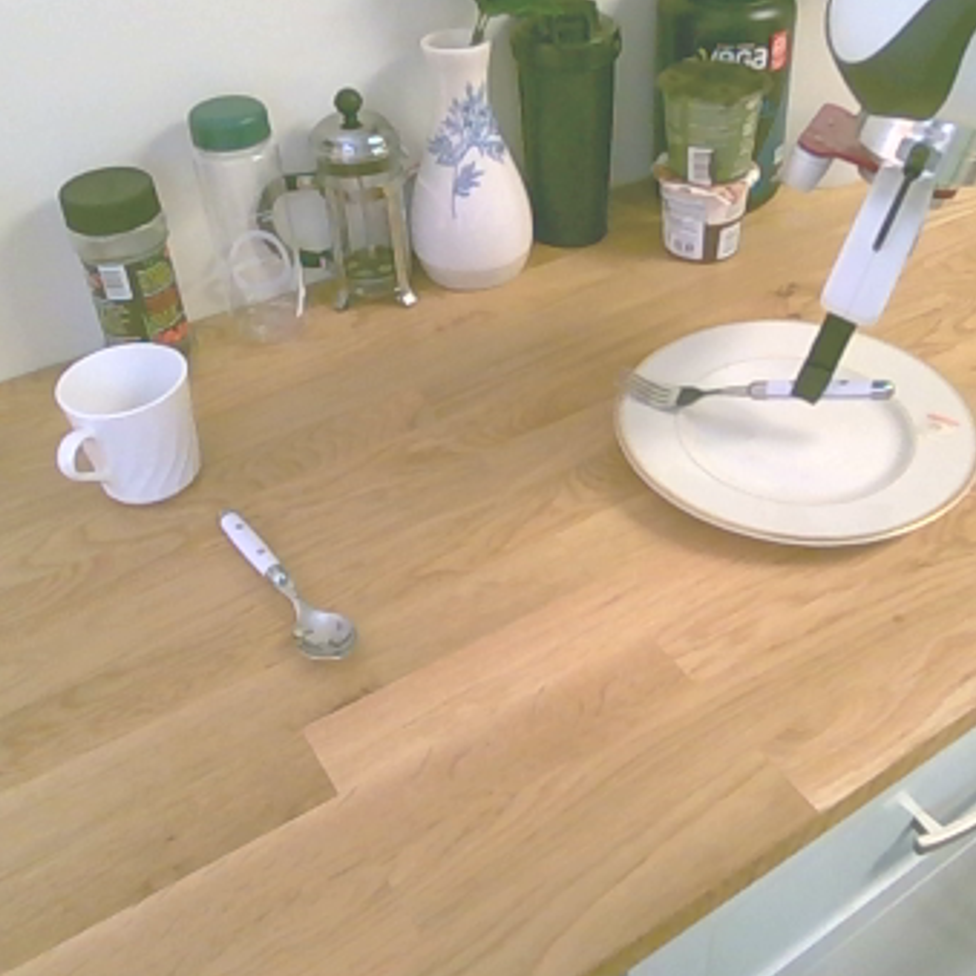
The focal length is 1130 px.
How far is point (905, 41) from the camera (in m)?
0.507
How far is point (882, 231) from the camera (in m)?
0.616
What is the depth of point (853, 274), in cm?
63.7
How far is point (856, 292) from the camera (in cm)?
64.0
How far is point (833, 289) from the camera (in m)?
0.644
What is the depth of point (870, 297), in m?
0.638
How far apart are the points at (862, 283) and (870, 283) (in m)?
0.005
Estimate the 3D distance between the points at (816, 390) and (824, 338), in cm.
4.3
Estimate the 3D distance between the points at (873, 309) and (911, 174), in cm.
7.7
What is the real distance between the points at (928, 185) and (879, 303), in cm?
8.4
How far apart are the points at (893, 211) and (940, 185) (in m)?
0.066
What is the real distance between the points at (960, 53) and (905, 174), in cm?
11.4
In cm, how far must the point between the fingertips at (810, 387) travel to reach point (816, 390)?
1.1
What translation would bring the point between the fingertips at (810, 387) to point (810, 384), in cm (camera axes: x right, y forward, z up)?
-0.2, -1.1, 0.2
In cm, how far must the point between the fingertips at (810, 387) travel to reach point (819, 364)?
2.8
